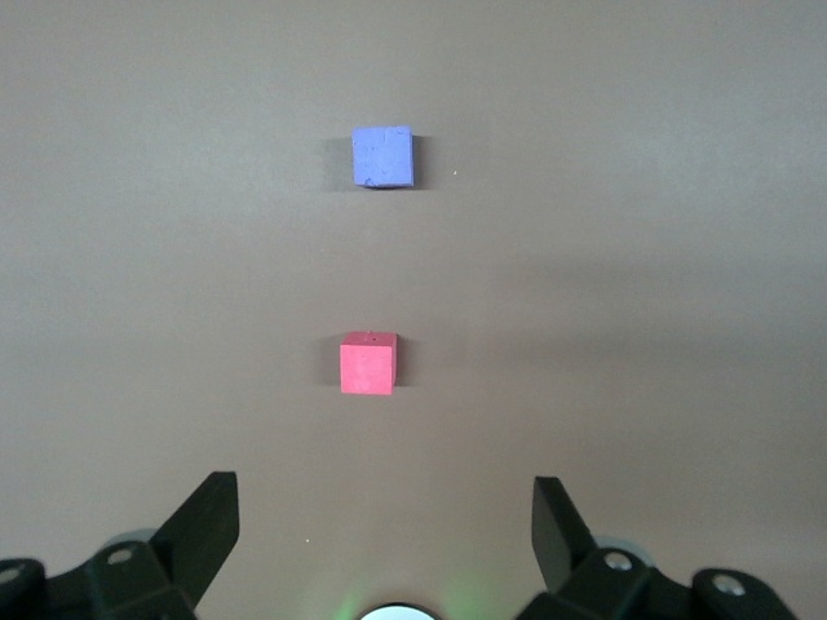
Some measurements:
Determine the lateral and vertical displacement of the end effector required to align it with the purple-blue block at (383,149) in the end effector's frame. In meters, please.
You'd move 0.027 m to the left and 0.205 m up.

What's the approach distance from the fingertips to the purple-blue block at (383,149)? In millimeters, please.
Roughly 381 mm.

